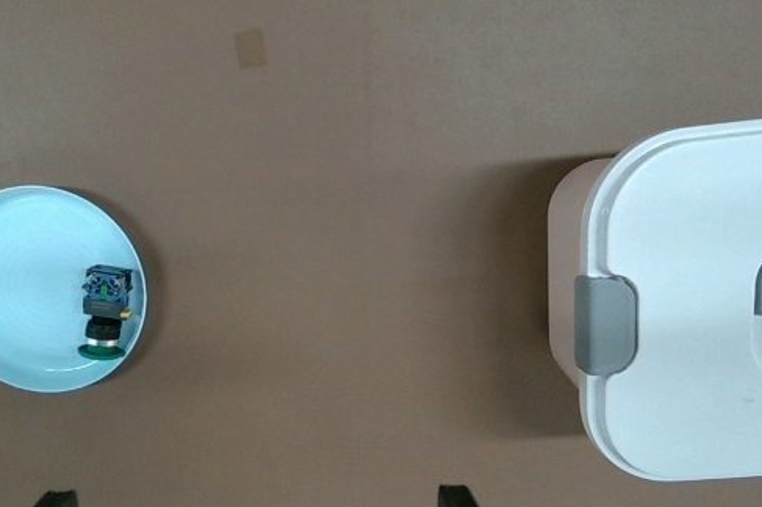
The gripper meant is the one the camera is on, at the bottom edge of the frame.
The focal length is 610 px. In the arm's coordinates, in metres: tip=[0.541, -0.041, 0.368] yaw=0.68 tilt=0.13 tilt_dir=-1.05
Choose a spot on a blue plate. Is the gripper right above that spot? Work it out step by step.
Blue plate: pixel (16, 255)
Going straight down, the gripper lands at: (297, 250)
Offset right in the image ≈ -0.248 m
Offset up in the image ≈ -0.001 m
Image right, in the arm's axes = (cos(yaw), sin(yaw)) = (cos(0.68), sin(0.68)) = (0.778, 0.629)
Image up, in the arm's axes = (-sin(yaw), cos(yaw)) = (-0.629, 0.778)
Move = offset right × image right + offset up × image up = -0.248 × (0.778, 0.629) + (-0.001) × (-0.629, 0.778) = (-0.192, -0.157) m
Goal = tip + move = (0.541, -0.041) + (-0.192, -0.157) = (0.349, -0.198) m
Length of the move = √((-0.192)² + (-0.157)²) = 0.248 m
Lined up (within 0.02 m)? 0.248 ≥ 0.02, so no
